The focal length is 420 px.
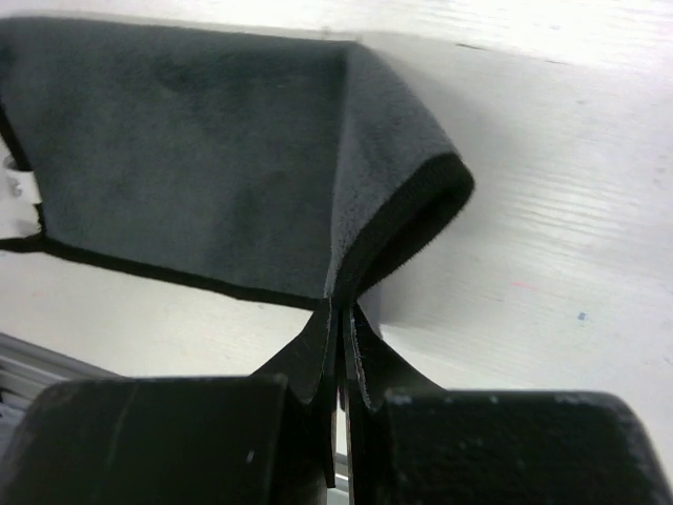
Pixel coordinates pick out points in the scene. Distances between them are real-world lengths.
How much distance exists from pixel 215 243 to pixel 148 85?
0.089m

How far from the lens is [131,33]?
0.201 metres

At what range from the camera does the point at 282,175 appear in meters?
0.212

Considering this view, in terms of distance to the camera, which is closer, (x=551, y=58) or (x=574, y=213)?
(x=551, y=58)

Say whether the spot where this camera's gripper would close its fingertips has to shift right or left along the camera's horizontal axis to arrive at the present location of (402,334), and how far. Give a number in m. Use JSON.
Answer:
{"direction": "right", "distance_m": 0.035}

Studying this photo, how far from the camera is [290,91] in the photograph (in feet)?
0.631

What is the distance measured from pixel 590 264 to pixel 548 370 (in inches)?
2.63

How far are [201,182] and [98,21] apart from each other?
93 mm

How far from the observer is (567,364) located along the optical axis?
22.2 cm

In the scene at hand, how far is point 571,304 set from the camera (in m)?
0.207

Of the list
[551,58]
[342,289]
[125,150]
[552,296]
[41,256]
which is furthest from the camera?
[41,256]

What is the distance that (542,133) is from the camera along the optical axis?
0.178 m

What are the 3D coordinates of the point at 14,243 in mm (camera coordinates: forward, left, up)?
(287, 233, 11)

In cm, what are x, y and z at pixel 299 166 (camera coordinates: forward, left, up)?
(20.7, 2.3, 4.6)

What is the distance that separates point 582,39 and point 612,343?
0.146m

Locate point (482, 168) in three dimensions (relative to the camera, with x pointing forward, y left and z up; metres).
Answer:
(0.190, -0.063, 0.042)

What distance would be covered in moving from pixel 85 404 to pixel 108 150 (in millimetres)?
241

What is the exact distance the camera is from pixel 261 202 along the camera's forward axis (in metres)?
0.222

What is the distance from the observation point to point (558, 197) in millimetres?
187

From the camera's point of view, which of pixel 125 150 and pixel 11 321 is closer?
pixel 125 150

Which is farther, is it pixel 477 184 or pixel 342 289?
pixel 477 184

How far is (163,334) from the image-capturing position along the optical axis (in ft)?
0.968

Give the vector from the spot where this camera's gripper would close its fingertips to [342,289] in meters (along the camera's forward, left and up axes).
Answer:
(-0.011, 0.000, 0.008)

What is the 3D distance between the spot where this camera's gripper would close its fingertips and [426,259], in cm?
8.3

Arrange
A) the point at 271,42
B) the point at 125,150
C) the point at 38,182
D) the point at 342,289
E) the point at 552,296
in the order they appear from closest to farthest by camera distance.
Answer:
the point at 342,289 → the point at 271,42 → the point at 552,296 → the point at 125,150 → the point at 38,182

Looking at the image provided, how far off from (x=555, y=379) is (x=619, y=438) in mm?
225

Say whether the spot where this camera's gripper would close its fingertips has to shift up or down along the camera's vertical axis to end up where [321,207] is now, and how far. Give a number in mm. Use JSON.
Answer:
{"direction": "up", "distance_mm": 44}
